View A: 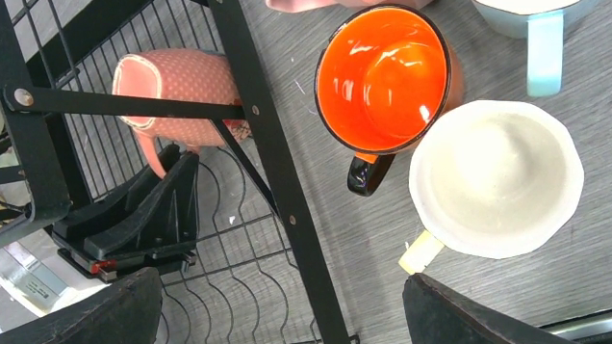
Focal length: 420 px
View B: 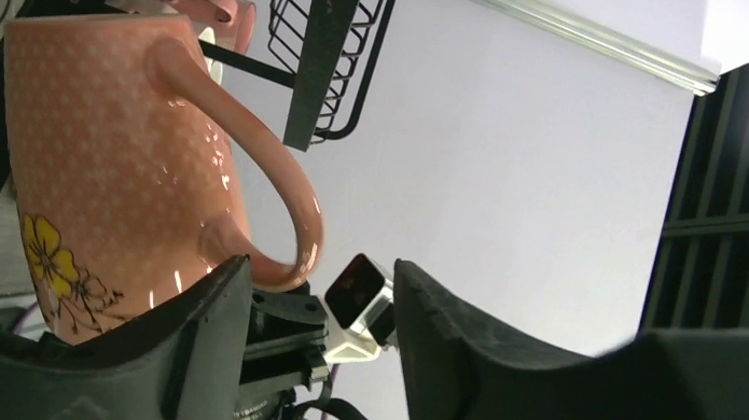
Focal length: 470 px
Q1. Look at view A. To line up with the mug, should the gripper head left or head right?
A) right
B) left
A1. A) right

